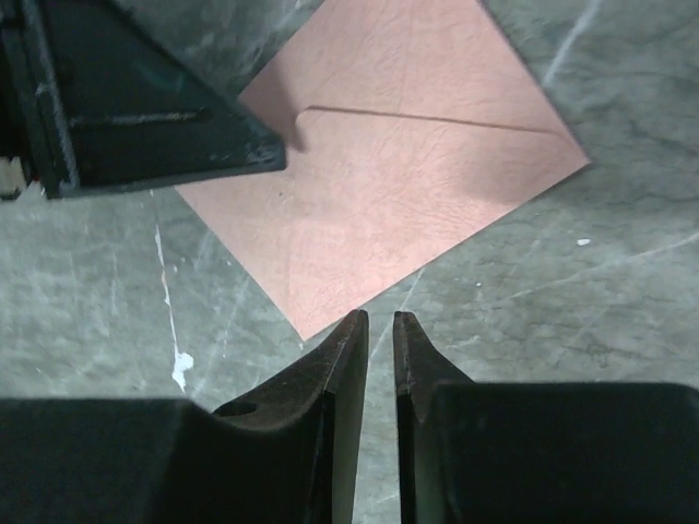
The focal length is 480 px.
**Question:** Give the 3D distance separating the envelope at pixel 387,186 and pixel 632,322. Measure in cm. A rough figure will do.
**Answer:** roughly 12 centimetres

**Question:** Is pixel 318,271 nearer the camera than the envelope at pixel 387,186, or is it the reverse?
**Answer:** the envelope at pixel 387,186

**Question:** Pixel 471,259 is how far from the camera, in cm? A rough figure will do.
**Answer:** roughly 21 centimetres

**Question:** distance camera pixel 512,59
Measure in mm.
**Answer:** roughly 167 millimetres

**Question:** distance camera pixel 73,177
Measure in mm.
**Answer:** roughly 162 millimetres

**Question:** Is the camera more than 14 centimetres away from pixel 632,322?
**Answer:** yes

